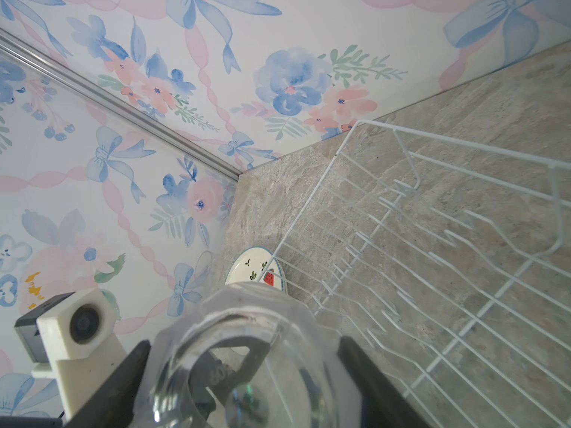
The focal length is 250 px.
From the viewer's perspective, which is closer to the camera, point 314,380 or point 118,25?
point 314,380

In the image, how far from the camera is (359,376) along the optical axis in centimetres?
7.3

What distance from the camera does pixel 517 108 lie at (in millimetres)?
363

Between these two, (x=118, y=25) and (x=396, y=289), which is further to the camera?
(x=118, y=25)

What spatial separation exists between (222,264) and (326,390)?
676mm

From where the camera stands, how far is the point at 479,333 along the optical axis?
31.0 centimetres

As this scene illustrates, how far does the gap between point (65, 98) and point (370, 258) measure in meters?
0.758

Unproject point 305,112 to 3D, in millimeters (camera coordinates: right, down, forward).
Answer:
(37, -205, 551)

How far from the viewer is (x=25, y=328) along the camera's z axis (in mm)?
120

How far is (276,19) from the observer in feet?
1.255

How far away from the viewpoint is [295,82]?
0.485 metres

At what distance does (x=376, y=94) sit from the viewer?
19.07 inches

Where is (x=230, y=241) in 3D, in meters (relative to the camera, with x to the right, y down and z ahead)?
(-0.170, 0.077, 0.733)

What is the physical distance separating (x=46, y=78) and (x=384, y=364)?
2.836 ft

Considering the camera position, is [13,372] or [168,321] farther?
[168,321]

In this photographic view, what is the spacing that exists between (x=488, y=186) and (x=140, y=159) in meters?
0.727

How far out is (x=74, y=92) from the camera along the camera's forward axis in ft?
1.794

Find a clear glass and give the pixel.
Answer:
(241, 378)
